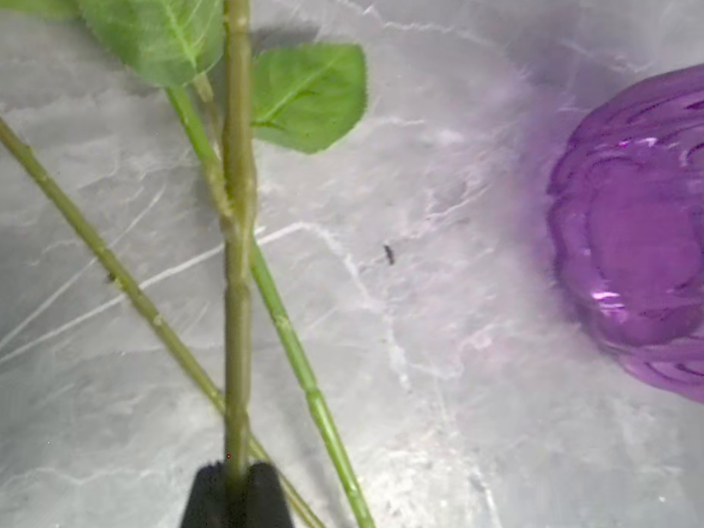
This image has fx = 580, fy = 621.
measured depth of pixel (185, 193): 169 mm
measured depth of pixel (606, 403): 240 mm
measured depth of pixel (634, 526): 240 mm
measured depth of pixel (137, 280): 161 mm
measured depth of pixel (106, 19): 139 mm
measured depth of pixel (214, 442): 170 mm
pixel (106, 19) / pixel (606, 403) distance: 213 mm
